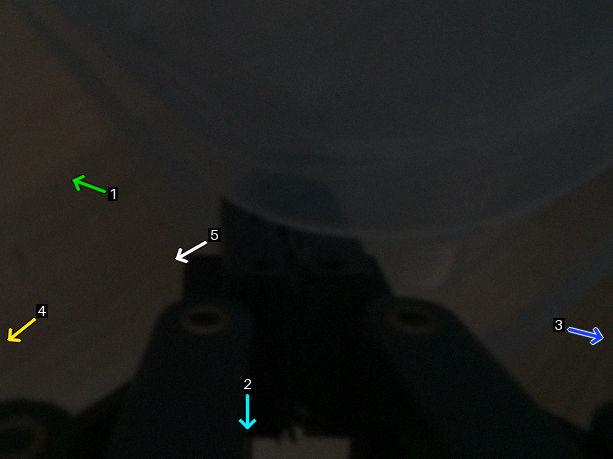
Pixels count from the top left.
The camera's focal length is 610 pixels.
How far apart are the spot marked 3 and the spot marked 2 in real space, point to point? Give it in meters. 0.190 meters
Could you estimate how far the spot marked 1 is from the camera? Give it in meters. 0.259 meters
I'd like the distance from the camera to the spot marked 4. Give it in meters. 0.225 meters
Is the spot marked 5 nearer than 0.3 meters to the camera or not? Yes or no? yes
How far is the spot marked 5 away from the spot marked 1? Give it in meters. 0.065 meters
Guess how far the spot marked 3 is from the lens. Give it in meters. 0.221 meters
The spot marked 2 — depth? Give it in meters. 0.061 meters
